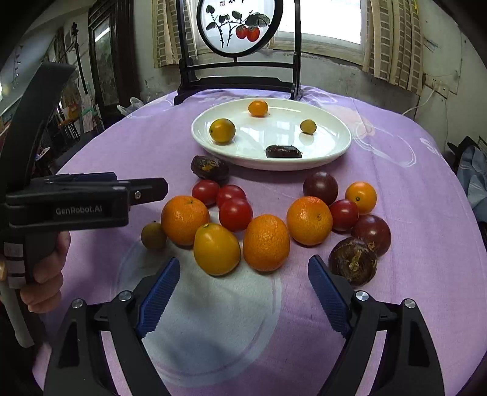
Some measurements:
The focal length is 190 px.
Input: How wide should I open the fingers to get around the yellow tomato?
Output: about 41 millimeters
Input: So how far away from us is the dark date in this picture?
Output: about 204 millimeters
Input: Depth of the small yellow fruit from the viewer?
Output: about 282 millimeters
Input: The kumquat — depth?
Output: about 130 millimeters
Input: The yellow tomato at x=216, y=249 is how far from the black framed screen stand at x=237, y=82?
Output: about 499 millimeters
